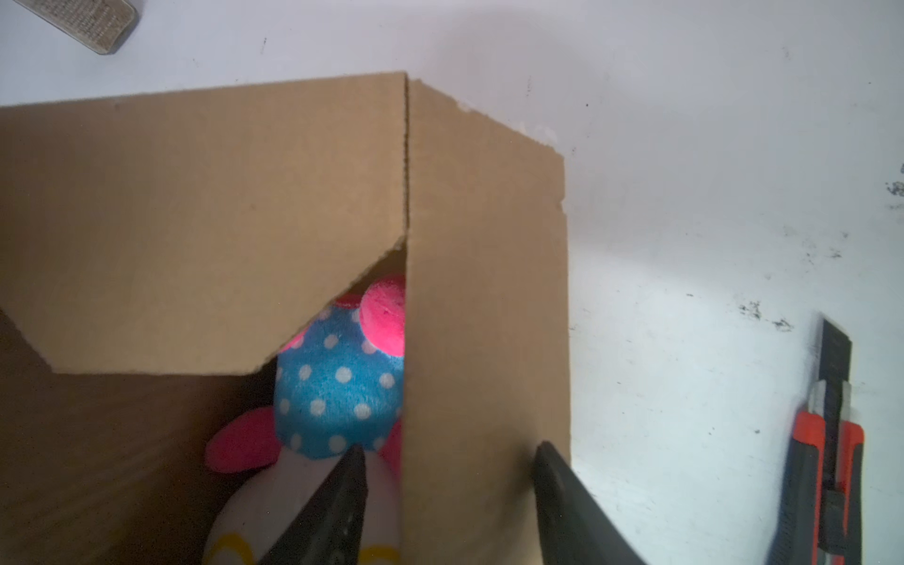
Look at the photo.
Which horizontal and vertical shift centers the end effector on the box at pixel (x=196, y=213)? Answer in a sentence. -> You'd go 5.8cm left and 6.7cm up.
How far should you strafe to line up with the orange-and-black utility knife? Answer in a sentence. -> That's 21.8cm right.
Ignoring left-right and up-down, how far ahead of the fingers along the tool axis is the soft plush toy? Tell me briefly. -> Approx. 5.1cm.
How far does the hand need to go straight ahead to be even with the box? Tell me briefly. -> Still 1.1cm.
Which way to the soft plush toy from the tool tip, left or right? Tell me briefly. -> Should be left.
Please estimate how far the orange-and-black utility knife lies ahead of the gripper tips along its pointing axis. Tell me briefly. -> Roughly 4.0cm ahead of the tips.
